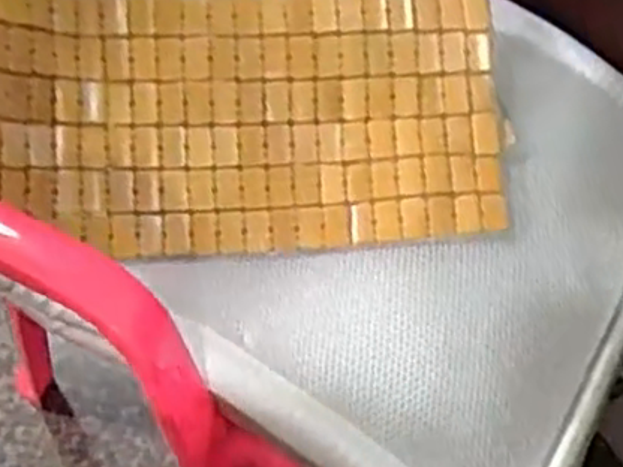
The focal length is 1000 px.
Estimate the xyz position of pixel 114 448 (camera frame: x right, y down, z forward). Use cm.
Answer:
(-19.6, 21.4, 100.4)

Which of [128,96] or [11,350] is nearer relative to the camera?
[128,96]

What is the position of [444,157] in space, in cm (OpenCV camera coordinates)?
(9.5, -5.4, 71.7)

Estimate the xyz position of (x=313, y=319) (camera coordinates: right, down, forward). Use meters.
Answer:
(0.002, 0.058, 0.672)

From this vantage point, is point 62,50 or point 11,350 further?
point 11,350

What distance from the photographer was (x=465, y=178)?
2.322 ft

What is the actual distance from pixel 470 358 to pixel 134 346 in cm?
23.7

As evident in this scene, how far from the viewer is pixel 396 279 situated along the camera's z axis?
68.7 cm

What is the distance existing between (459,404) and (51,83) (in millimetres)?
342

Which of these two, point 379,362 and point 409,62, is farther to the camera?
point 409,62

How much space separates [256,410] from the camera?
0.63m

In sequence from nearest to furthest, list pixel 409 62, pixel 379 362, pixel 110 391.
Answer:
pixel 379 362 → pixel 409 62 → pixel 110 391

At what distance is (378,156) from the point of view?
71.9 cm

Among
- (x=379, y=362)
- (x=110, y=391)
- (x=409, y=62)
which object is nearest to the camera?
(x=379, y=362)

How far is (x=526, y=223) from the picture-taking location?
2.278 feet

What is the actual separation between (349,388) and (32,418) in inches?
19.31

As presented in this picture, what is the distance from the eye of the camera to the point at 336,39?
72.5cm

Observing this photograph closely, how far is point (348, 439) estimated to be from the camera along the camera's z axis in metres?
0.62

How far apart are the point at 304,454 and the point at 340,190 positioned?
7.60 inches

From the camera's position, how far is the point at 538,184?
2.311 feet

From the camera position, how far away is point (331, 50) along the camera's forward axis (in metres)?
0.72

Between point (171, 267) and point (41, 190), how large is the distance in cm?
10.1

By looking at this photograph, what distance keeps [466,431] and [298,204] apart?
0.646ft
